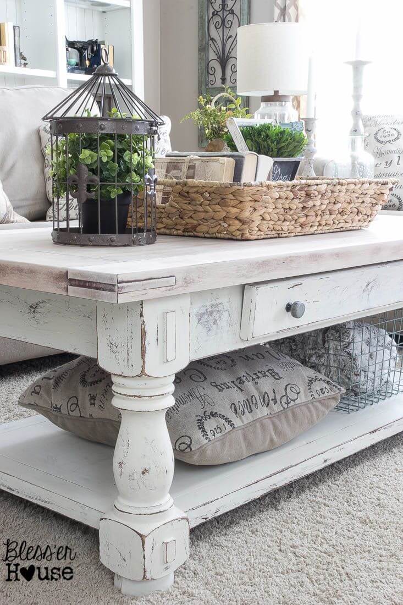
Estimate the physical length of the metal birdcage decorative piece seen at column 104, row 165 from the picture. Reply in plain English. The longest visible dimension of the metal birdcage decorative piece seen at column 104, row 165 is 1.0 ft.
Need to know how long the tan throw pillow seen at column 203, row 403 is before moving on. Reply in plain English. The maximum extent of the tan throw pillow seen at column 203, row 403 is roughly 1.8 ft.
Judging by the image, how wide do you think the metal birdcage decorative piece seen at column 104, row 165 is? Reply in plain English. The true width of the metal birdcage decorative piece seen at column 104, row 165 is 0.6 ft.
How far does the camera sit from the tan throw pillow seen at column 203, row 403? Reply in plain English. The range from the camera to the tan throw pillow seen at column 203, row 403 is 5.8 ft.
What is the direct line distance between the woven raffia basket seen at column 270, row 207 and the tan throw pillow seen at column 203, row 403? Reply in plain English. The actual distance between the woven raffia basket seen at column 270, row 207 and the tan throw pillow seen at column 203, row 403 is close to 1.2 ft.
